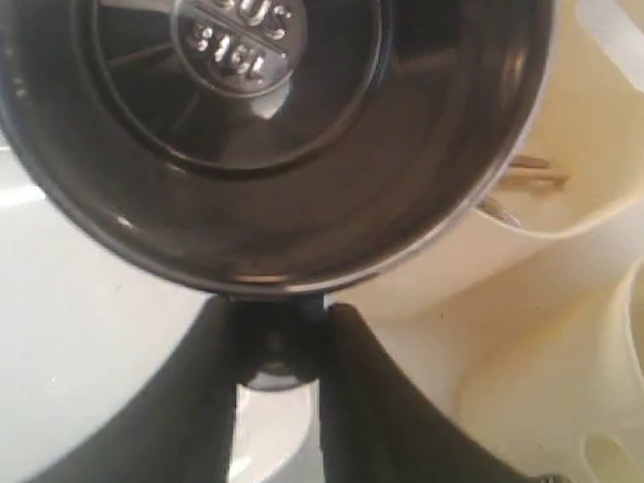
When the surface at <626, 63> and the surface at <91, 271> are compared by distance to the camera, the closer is the surface at <91, 271>.
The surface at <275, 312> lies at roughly 11.2 cm from the camera.
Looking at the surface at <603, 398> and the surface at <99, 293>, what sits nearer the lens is the surface at <603, 398>.
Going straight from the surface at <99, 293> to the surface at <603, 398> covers 24.1 cm.
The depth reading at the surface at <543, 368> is 32.7 cm.
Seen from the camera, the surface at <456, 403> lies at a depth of 35.9 cm.
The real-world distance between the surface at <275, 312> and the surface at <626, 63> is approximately 39.3 cm.
